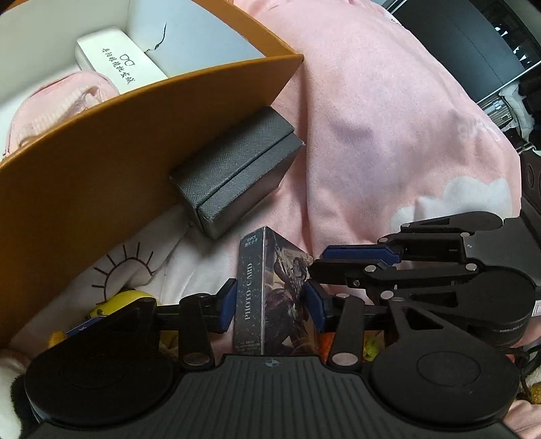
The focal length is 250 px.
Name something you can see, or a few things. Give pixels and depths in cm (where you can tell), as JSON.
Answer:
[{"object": "pink pouch", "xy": [53, 105]}, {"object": "white glasses case", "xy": [118, 68]}, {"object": "grey box", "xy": [236, 169], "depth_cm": 12.8}, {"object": "pink blanket", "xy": [389, 135], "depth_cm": 17.0}, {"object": "dark photo card box", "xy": [270, 297], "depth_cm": 12.9}, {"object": "orange box", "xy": [118, 145], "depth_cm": 7.4}]

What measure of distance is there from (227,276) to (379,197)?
133 millimetres

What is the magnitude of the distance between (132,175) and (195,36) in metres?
0.129

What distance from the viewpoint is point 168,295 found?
16.4 cm

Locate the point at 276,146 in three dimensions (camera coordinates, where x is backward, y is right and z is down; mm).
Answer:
(-143, 3, -47)

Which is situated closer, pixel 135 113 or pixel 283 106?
pixel 135 113

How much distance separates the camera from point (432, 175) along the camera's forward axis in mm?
183

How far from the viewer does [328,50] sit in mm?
160

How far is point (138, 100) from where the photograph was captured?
64 millimetres

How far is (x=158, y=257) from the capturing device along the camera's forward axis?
16.4 centimetres

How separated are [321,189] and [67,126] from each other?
0.167 metres

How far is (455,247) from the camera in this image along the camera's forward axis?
0.143 metres

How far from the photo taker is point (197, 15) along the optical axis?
13.0cm

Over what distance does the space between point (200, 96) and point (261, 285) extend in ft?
0.315

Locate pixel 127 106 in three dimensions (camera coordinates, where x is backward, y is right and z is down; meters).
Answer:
(-0.062, -0.044, -0.037)

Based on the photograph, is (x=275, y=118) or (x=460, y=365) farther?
(x=275, y=118)

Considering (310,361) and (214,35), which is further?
(214,35)

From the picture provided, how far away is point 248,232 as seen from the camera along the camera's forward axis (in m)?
0.191
